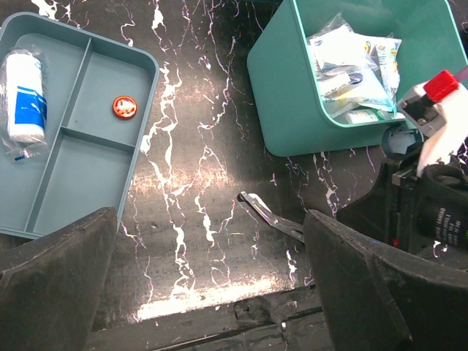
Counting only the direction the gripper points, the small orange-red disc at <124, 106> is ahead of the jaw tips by 0.199 m.
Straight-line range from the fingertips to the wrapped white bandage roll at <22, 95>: 0.246 m.
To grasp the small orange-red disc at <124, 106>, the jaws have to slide left.
